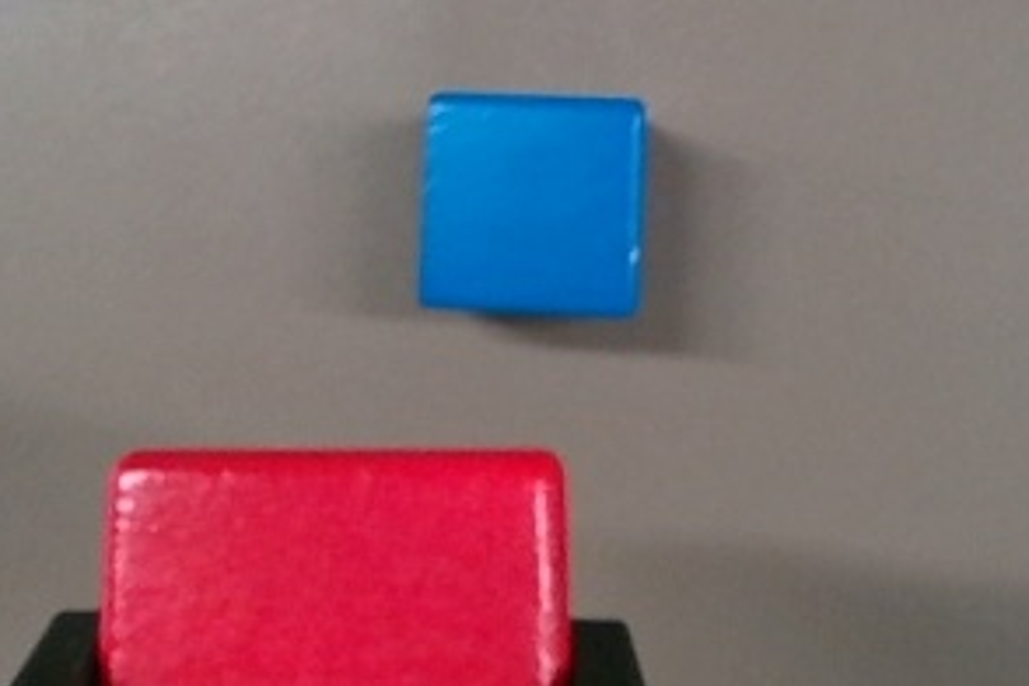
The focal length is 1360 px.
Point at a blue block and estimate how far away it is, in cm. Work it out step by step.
Position in the image: (537, 180)
Edges: (426, 200), (646, 210)
Apparent span = sqrt((646 - 426)**2 + (210 - 200)**2) = 220 px
True span ~ 5.0 cm
Distance from the camera = focal length * true span / apparent span = 1360 * 5.0 / 220 = 30.9 cm
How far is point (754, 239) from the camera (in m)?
0.346
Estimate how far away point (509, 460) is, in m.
0.146
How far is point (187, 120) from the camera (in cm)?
37.1
